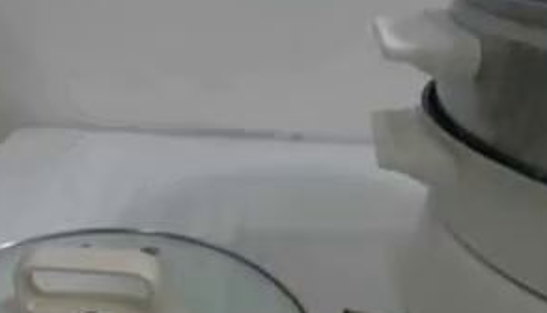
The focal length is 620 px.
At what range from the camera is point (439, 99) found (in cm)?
37.0

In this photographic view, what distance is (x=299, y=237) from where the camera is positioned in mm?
522

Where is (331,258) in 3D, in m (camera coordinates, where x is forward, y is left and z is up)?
(0.497, -0.044, -0.081)

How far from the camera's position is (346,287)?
460 mm

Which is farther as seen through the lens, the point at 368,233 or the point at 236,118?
the point at 236,118

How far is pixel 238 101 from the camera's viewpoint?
0.718 meters

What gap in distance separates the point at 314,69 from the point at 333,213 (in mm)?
200

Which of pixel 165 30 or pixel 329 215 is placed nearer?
pixel 329 215

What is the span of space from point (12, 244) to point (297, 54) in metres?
0.373

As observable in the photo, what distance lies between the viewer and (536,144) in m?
0.288

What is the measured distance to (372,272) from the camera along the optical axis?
482 mm

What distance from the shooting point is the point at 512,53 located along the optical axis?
0.294 meters

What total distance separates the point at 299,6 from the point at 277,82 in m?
0.087

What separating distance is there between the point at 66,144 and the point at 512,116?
0.515m

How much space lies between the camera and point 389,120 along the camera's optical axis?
1.268 ft

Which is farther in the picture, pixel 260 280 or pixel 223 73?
pixel 223 73

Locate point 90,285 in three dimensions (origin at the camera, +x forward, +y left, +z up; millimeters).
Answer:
(345, 107, -75)

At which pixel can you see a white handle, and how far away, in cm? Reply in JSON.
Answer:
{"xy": [88, 284], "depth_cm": 34.5}
